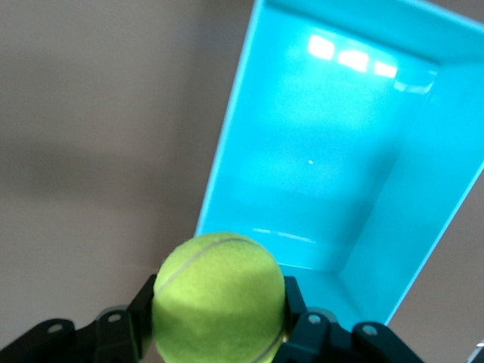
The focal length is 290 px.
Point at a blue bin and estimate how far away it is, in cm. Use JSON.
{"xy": [349, 160], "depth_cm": 35.9}
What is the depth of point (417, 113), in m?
0.345
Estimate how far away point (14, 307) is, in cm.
38.4
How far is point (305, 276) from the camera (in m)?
0.402
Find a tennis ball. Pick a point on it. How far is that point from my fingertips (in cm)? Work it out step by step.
Where the fingertips would meet: at (224, 289), depth ~ 16.4 cm
Tennis ball: at (217, 310), depth ~ 12.1 cm
Forward = object depth - fingertip depth = 12.1 - 16.4 = -4.3 cm
Right of the fingertips ~ 0.0 cm
Down from the fingertips ~ -0.7 cm
Distance = sqrt(forward**2 + right**2 + down**2) = sqrt((-4.3)**2 + 0.0**2 + (-0.7)**2) = 4.4 cm
